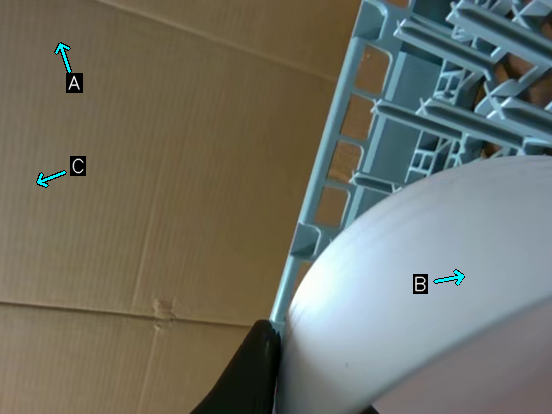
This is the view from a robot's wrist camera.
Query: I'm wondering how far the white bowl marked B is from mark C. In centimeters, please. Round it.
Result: around 49 centimeters
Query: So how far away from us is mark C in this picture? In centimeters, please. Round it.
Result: around 44 centimeters
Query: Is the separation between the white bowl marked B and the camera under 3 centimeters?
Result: no
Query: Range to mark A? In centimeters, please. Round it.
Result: around 41 centimeters
